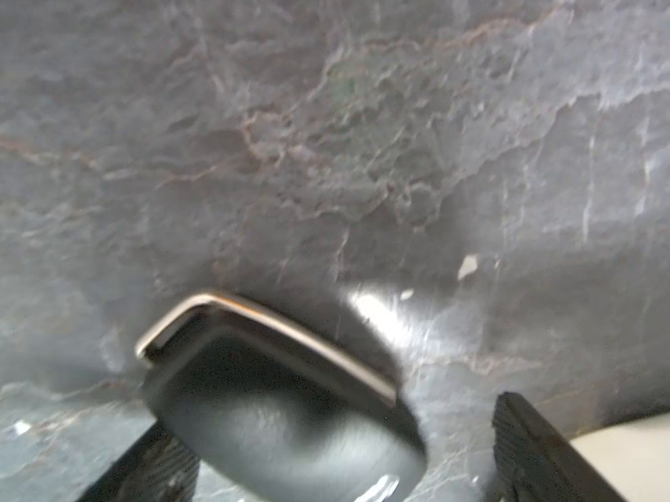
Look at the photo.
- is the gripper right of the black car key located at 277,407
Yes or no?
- yes
